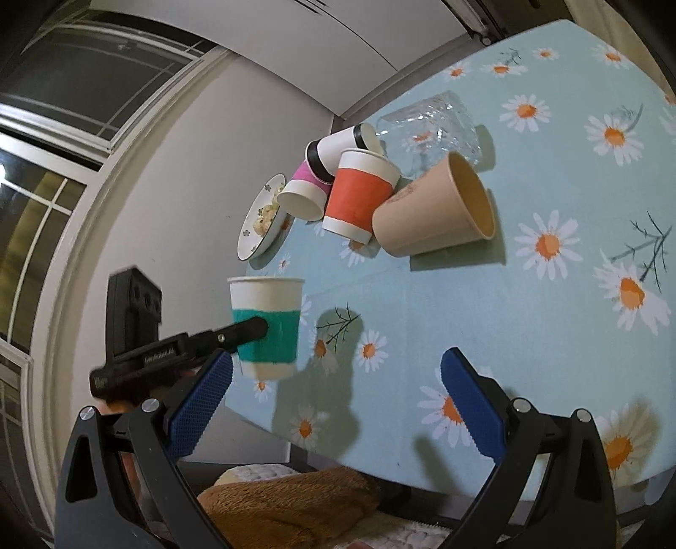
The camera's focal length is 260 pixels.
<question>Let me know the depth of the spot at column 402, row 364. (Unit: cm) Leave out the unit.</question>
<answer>20.7</answer>
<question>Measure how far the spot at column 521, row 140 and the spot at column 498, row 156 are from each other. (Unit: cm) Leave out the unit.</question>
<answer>3.0</answer>
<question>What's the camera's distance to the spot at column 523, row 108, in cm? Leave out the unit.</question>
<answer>16.4</answer>
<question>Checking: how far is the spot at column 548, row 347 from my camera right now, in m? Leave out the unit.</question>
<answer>0.120</answer>
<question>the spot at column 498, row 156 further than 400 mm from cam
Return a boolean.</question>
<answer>false</answer>
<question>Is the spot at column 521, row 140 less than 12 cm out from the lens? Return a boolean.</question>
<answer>false</answer>
